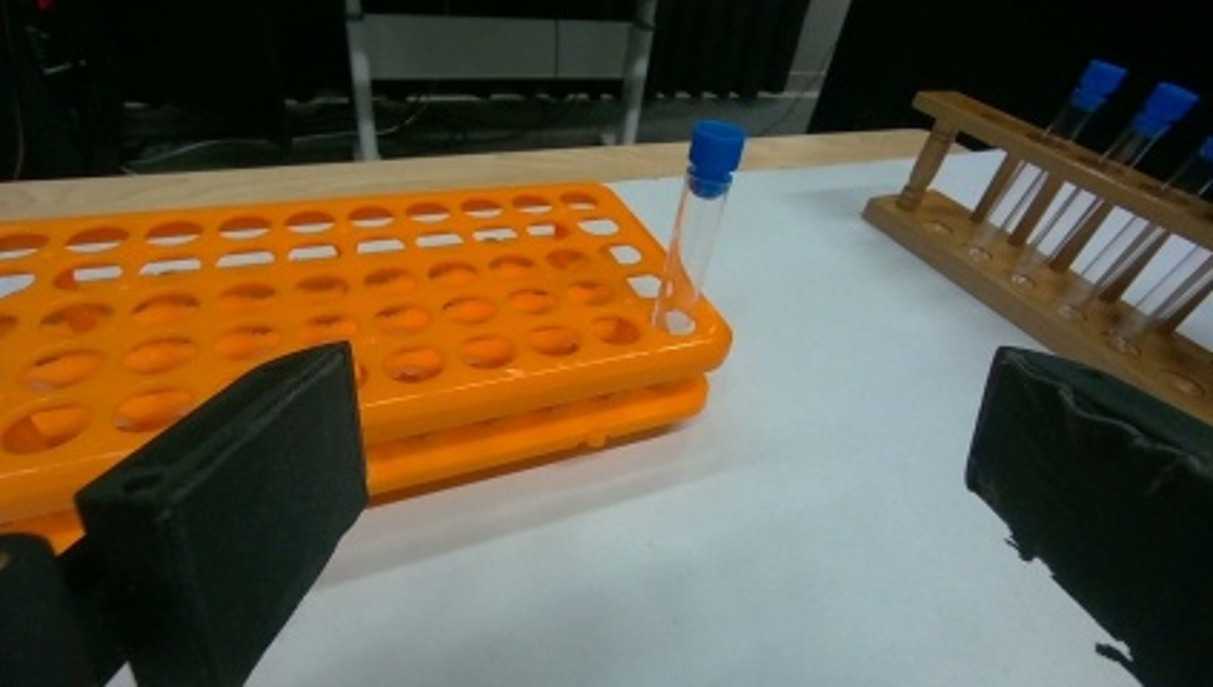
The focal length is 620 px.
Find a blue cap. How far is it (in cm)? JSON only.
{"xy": [1099, 78], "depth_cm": 30.4}
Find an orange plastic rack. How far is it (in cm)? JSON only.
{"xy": [482, 287], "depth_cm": 22.3}
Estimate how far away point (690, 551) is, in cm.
20.7
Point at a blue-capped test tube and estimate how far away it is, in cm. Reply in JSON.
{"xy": [719, 138], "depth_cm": 18.0}
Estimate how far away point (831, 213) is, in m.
0.421
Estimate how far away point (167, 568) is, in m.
0.054
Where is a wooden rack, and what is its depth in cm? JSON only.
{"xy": [928, 221], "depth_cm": 39.8}
